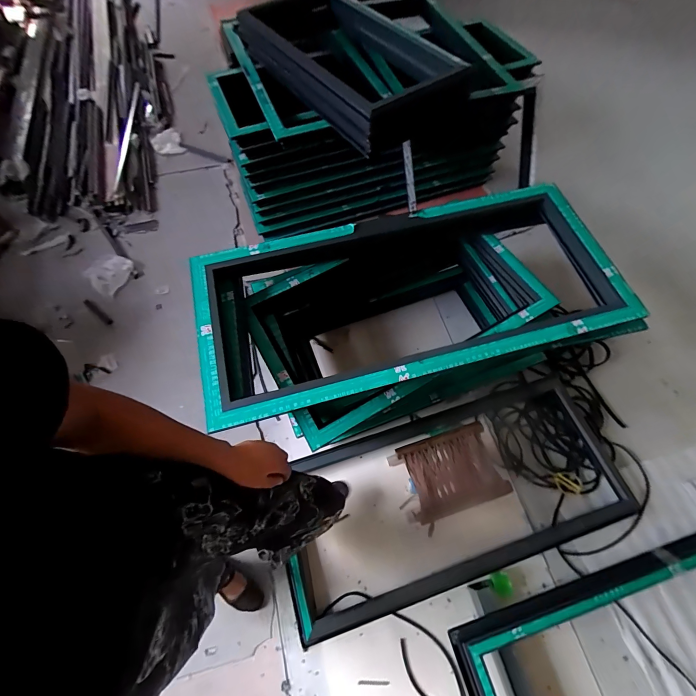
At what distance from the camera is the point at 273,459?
0.59 metres

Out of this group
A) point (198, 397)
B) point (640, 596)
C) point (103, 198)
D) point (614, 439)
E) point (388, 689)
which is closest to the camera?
point (388, 689)

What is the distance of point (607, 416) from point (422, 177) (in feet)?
4.89

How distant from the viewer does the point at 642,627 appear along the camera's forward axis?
1.19 m

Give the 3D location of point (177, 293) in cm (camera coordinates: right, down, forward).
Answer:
(-92.6, -29.4, 181.2)

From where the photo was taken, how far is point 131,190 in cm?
204.0

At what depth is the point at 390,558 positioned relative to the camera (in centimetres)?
123.8

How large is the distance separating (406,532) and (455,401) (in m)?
0.58

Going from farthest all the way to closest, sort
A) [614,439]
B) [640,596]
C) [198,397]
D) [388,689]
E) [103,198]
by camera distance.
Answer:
[103,198] → [198,397] → [614,439] → [640,596] → [388,689]

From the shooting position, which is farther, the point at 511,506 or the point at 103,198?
the point at 103,198

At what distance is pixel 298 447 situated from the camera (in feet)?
4.75

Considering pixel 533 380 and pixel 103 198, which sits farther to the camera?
pixel 103 198

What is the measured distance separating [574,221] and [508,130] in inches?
37.52

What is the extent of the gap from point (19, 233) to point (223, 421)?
6.807 feet

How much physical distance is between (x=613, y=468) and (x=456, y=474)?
2.461ft

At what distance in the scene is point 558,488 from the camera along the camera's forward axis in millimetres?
1346

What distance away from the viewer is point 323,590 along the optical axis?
1192 mm

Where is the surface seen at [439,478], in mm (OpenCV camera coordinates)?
(317, 450, 1154)

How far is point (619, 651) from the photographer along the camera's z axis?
1.13m

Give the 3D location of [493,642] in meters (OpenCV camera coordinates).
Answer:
(0.437, 0.884, 1.003)

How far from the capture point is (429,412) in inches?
58.37

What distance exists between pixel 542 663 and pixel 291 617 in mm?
877

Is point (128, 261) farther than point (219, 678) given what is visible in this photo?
Yes
